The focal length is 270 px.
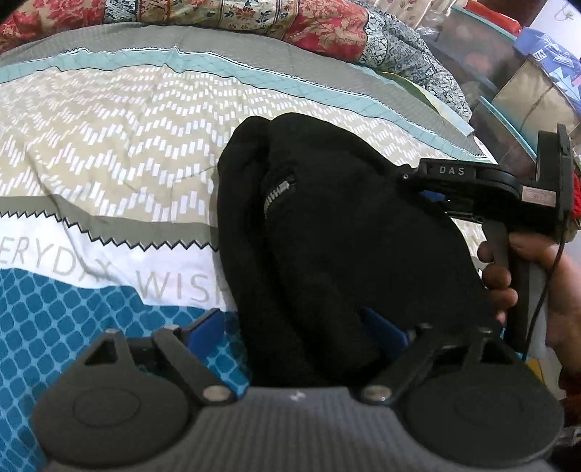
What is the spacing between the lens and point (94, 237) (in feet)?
0.409

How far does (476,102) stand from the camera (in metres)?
0.756

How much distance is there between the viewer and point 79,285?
4.28 inches

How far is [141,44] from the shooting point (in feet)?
0.929

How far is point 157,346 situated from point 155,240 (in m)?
0.085

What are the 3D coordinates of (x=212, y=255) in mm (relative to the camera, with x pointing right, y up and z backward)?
(-50, -3, -156)

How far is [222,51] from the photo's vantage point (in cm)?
34.2

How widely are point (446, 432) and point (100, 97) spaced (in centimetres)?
33.7

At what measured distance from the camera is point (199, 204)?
0.172 meters

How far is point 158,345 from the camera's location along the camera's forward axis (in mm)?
77

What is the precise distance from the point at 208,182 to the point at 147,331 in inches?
4.56

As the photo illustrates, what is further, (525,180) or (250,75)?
(525,180)

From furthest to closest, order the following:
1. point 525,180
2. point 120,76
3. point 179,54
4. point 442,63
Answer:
point 442,63, point 525,180, point 179,54, point 120,76

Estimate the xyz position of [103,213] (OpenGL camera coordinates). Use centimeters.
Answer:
(-11.9, 2.3, -13.4)

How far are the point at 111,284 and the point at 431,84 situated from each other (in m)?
0.898

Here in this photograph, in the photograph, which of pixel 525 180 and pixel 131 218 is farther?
pixel 525 180

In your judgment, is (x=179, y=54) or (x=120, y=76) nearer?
(x=120, y=76)

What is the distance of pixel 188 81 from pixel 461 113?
81.2cm

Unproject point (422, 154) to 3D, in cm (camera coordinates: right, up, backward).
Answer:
(19.7, 15.2, -37.6)

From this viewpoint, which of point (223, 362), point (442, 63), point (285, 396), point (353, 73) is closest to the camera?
point (285, 396)

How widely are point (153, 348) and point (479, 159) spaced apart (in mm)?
757

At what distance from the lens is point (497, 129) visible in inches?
27.06

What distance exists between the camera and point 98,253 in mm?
122
